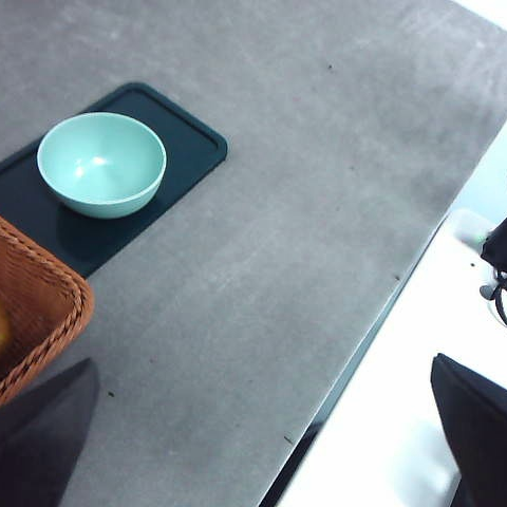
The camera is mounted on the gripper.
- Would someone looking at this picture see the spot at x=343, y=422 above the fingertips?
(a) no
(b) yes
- a
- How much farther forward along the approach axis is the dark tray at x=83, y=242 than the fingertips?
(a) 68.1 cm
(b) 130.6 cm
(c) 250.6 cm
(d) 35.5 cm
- d
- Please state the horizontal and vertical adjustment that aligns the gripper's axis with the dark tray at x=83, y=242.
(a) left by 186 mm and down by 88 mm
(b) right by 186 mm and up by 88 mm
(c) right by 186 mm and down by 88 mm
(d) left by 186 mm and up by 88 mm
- a
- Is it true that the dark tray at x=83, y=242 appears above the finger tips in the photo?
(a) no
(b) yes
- b
